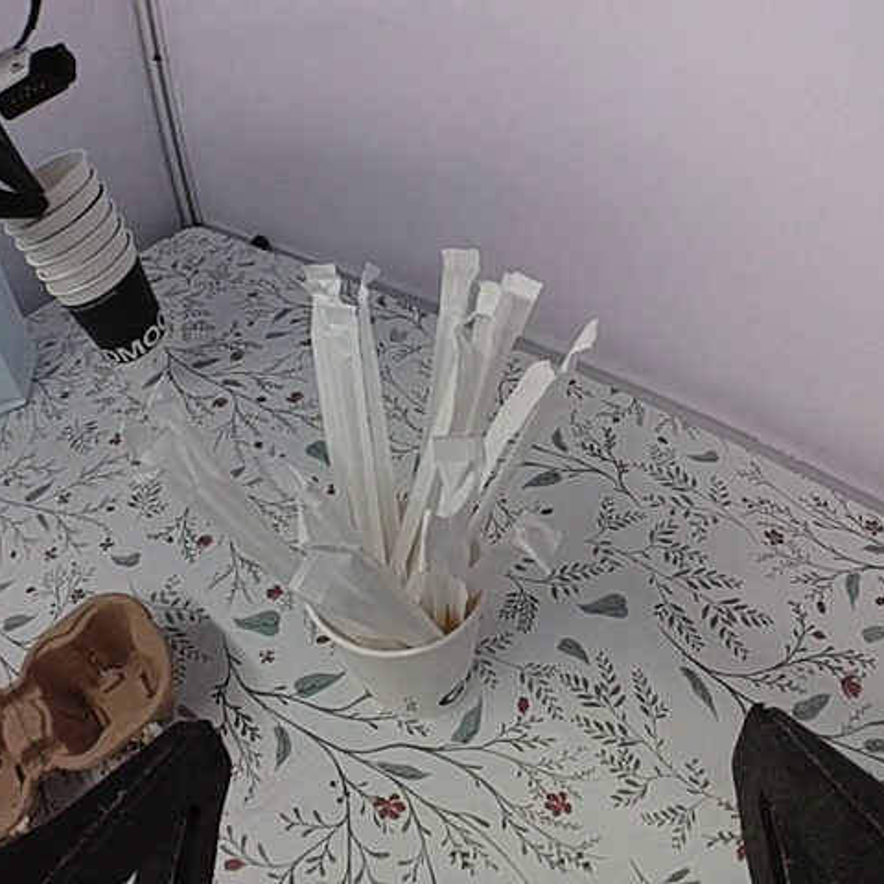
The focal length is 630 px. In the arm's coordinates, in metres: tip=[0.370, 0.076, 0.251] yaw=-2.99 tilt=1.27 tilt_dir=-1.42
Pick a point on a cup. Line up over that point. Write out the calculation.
Cup: pixel (418, 682)
Where the gripper would land: below the image
Error right in the image ≈ -0.027 m
Error up in the image ≈ 0.098 m
Image right, in the arm's axes = (cos(yaw), sin(yaw)) = (cos(-2.99), sin(-2.99)) = (-0.989, -0.151)
Image up, in the arm's axes = (-sin(yaw), cos(yaw)) = (0.151, -0.989)
Move = error right * image right + error up * image up = -0.027 * (-0.989, -0.151) + 0.098 * (0.151, -0.989) = (0.042, -0.093) m
Goal = tip + move = (0.370, 0.076) + (0.042, -0.093) = (0.412, -0.017) m
Distance to move = sqrt(0.042^2 + (-0.093)^2) = 0.102 m
Lined up already (within 0.02 m)? 0.102 >= 0.02, so no
